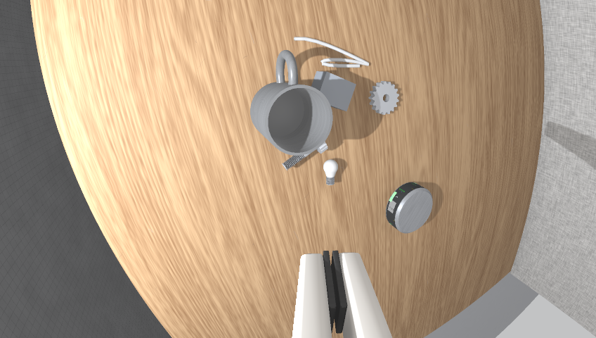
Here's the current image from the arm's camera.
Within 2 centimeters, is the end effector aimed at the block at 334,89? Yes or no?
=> No.
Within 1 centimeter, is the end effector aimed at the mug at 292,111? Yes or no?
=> No.
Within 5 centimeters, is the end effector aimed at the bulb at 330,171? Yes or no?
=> No.
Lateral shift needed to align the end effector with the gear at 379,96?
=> Estimate: 10.6 centimeters to the right.
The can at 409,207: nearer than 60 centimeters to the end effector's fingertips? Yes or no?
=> Yes.
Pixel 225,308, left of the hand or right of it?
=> Left, no doubt.
